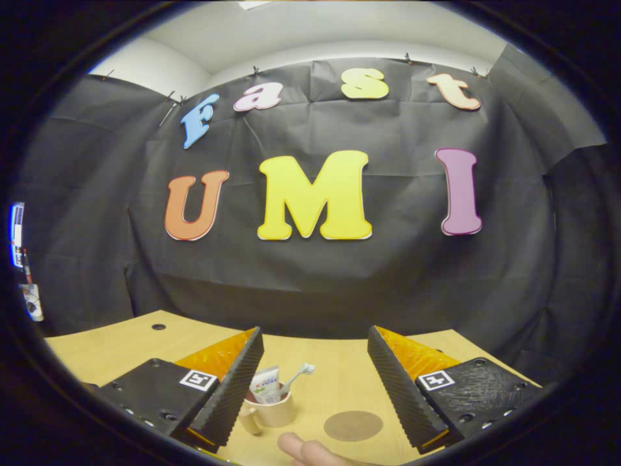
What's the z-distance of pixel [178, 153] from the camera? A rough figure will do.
77 centimeters.
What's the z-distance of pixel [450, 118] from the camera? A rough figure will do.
53 centimeters.
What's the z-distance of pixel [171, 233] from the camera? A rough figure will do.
70 centimeters.
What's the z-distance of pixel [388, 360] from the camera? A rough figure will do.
9 centimeters.
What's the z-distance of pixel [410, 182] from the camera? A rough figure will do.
56 centimeters.
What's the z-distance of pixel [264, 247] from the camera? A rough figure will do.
64 centimeters.
